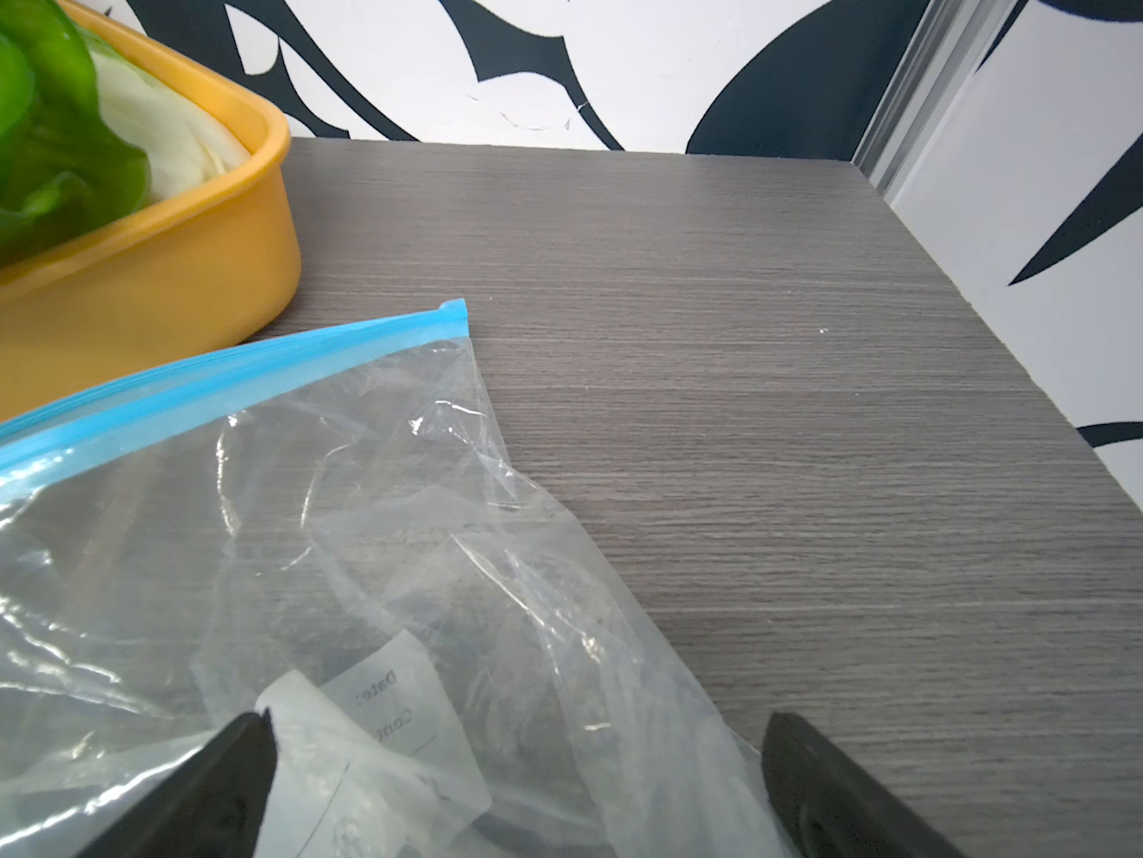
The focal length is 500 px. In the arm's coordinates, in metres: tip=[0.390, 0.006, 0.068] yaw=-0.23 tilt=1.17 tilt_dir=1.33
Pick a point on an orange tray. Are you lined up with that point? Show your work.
Orange tray: at (168, 284)
Spot straight below the gripper: (530, 786)
Error right in the image ≈ -0.139 m
Error up in the image ≈ 0.143 m
Image right, in the arm's axes = (cos(yaw), sin(yaw)) = (cos(-0.23), sin(-0.23)) = (0.974, -0.228)
Image up, in the arm's axes = (-sin(yaw), cos(yaw)) = (0.228, 0.974)
Move = error right × image right + error up × image up = -0.139 × (0.974, -0.228) + 0.143 × (0.228, 0.974) = (-0.103, 0.171) m
Target = tip + move = (0.390, 0.006) + (-0.103, 0.171) = (0.287, 0.177) m
Length of the move = √((-0.103)² + 0.171²) = 0.200 m
Lined up (within 0.02 m)? 0.200 ≥ 0.02, so no
